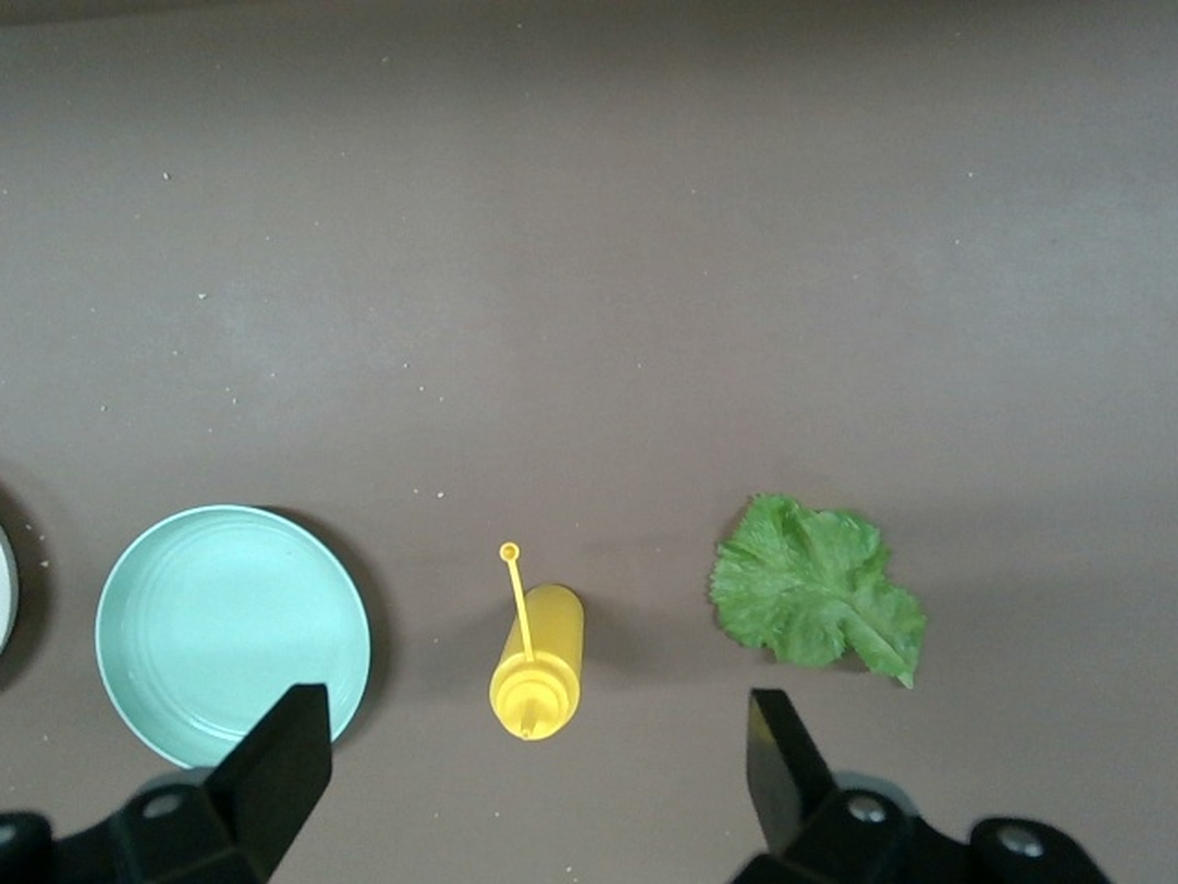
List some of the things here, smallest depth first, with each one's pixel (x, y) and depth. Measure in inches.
1. yellow squeeze bottle: [534, 691], 14.3 in
2. green lettuce leaf: [797, 582], 19.5 in
3. white plate: [8, 571], 20.0 in
4. turquoise plate: [210, 614], 20.5 in

